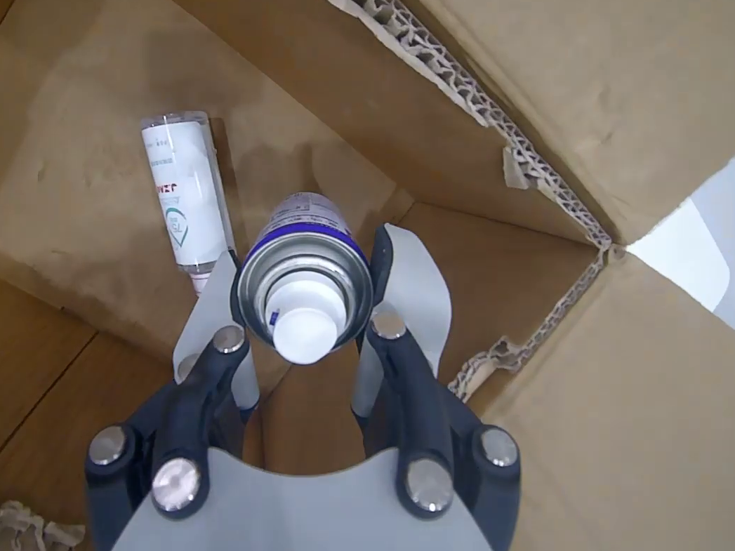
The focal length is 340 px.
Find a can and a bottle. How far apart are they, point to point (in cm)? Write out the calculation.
Can: pixel (305, 288), depth ≈ 8.7 cm
Bottle: pixel (177, 141), depth ≈ 19.3 cm
Offset in the image plane ≈ 10.2 cm
Depth offset = 19.3 - 8.7 = 10.6 cm
Straight-line distance = √(offset in the image plane² + depth offset²) = √(10.2² + 10.6²) = 14.7 cm
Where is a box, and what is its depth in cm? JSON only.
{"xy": [508, 67], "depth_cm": 9.2}
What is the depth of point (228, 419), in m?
0.078
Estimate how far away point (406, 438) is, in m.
0.066
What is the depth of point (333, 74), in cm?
14.9
